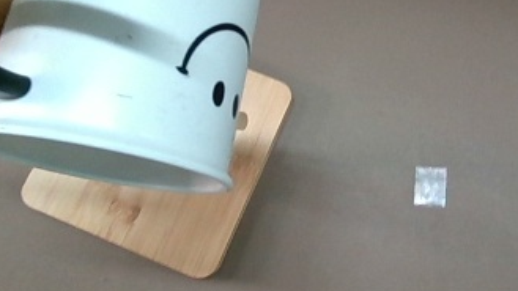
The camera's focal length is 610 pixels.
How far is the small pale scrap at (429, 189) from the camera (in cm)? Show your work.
Real size ~ 3.0 cm
Edge pixels: (429, 206), (431, 166)
Apparent size = sqrt((431 - 429)**2 + (206 - 166)**2) = 40 px
Distance from the camera = focal length * real size / apparent size = 610 * 3.0 / 40 = 45.8 cm
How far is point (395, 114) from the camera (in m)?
0.489
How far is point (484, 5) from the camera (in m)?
0.517
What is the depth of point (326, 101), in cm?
49.1
